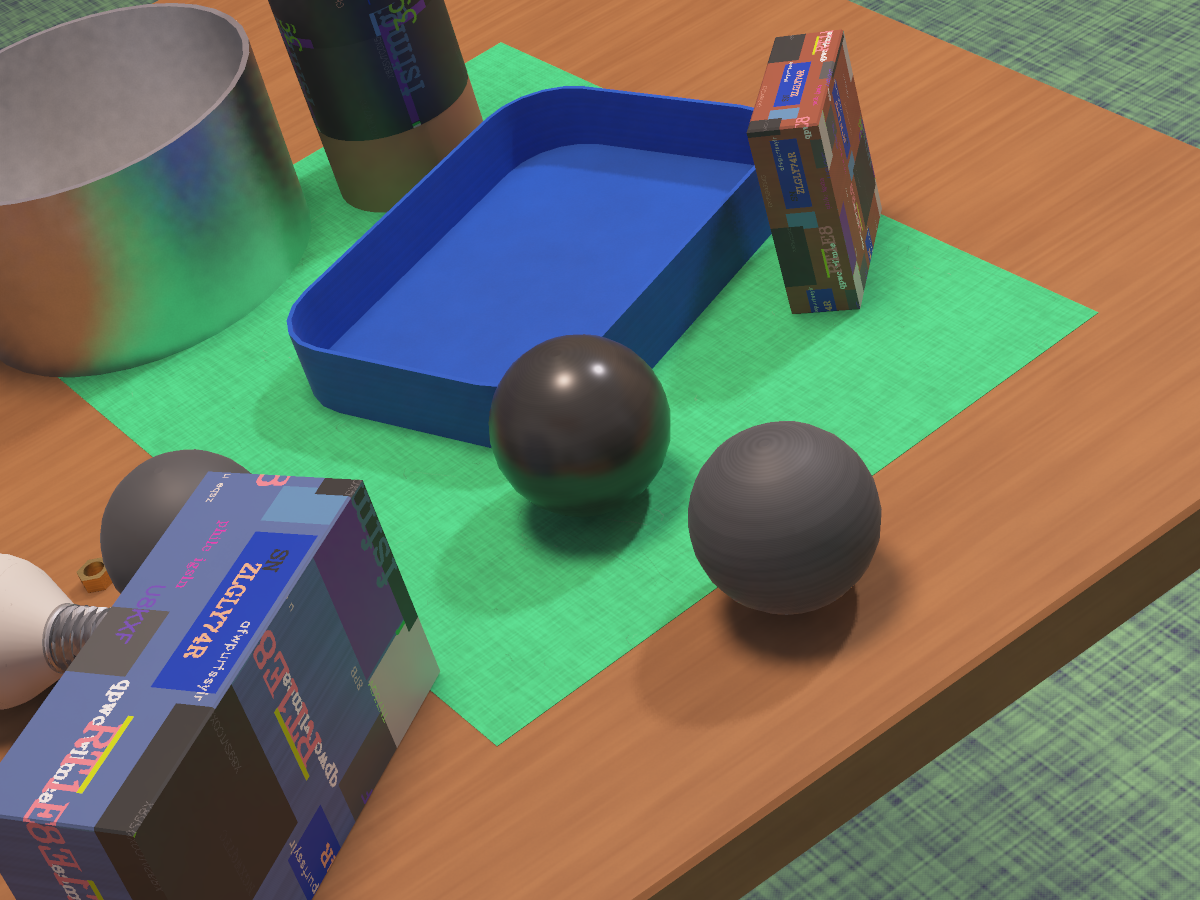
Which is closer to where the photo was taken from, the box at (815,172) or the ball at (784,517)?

ball

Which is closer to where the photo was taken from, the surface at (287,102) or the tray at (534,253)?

tray at (534,253)

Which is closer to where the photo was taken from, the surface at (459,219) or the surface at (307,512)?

surface at (307,512)

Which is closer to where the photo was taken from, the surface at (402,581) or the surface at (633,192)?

surface at (402,581)

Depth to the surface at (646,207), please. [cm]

106

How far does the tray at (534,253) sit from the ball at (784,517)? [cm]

30

